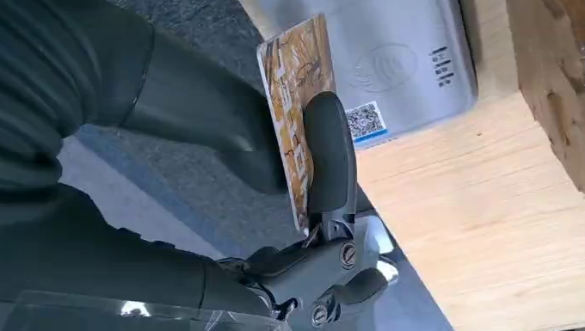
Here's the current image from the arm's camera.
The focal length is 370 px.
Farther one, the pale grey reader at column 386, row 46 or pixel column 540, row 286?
Pixel column 540, row 286.
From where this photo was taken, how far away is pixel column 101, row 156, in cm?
About 134.9 cm.
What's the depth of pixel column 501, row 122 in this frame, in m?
About 0.243 m.
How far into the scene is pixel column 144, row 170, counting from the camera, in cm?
About 139.2 cm.
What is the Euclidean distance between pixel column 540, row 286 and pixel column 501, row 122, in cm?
About 26.8 cm.
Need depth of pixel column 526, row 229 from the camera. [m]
About 0.323 m.
